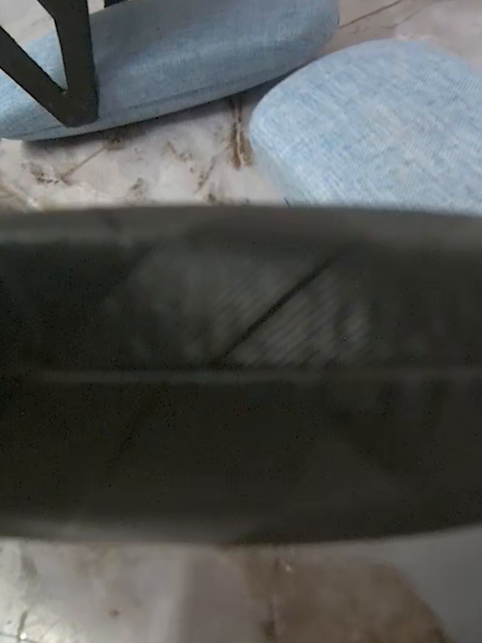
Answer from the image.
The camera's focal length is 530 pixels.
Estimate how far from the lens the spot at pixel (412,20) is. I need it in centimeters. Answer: 24.9 centimeters
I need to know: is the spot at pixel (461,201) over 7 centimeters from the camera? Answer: yes
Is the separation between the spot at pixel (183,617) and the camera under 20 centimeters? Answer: yes
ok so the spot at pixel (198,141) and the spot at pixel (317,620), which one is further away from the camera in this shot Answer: the spot at pixel (198,141)
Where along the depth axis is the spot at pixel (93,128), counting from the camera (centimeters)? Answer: 24.5 centimeters
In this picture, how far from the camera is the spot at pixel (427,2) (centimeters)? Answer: 25.5 centimeters
